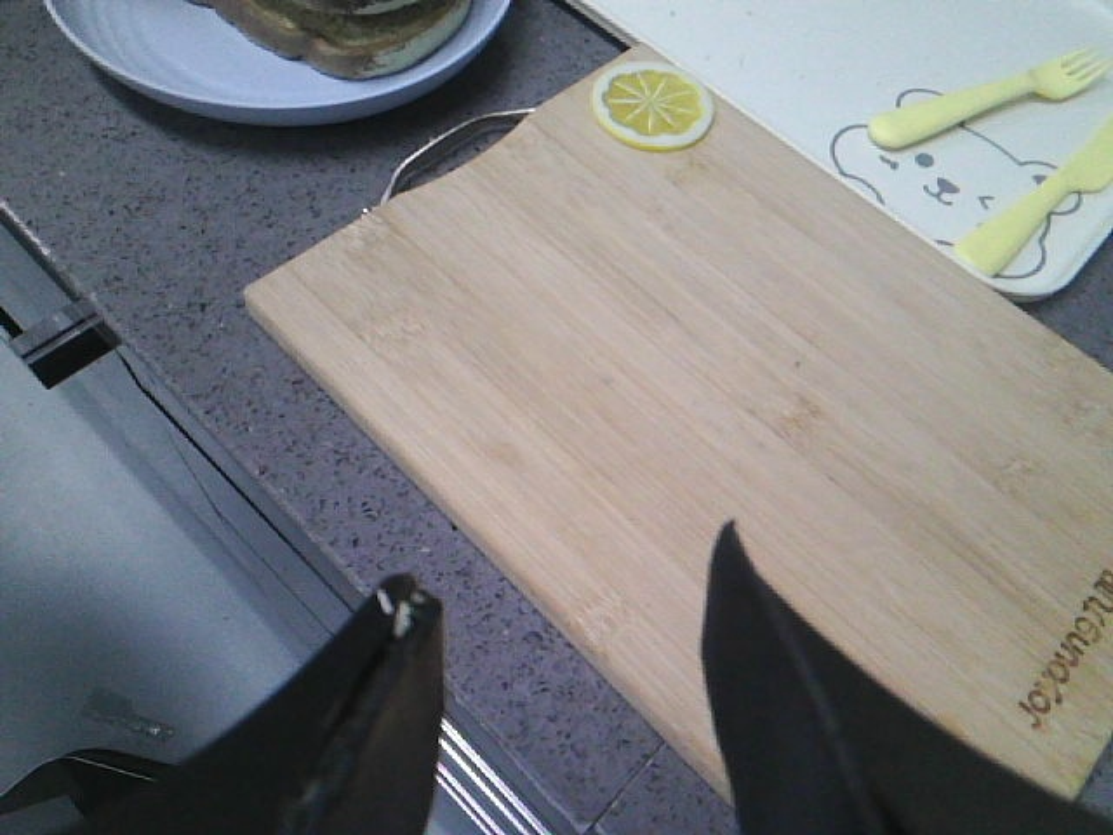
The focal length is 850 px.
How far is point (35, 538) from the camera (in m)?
1.13
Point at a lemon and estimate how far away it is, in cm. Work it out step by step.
Location: (651, 105)
Endpoints: (592, 106), (713, 106)
Span in the image = 713 − 592 = 121 px
Physical span ≈ 5.9 cm
Distance = focal length × physical span / span in the image = 850 × 5.9 / 121 = 41.4 cm
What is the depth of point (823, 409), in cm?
33.5
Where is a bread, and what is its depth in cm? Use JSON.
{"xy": [353, 39], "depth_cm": 41.0}
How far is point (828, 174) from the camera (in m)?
0.40
